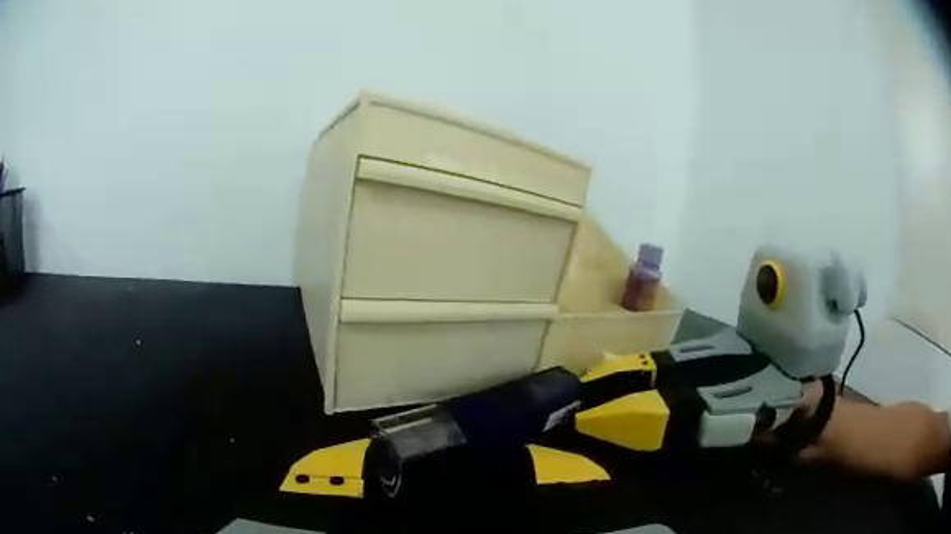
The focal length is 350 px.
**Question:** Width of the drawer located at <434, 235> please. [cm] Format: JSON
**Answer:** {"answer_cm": 5.7}

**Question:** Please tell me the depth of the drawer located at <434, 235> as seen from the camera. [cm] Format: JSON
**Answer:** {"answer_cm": 15.2}

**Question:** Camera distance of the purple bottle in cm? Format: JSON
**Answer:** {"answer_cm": 31.5}

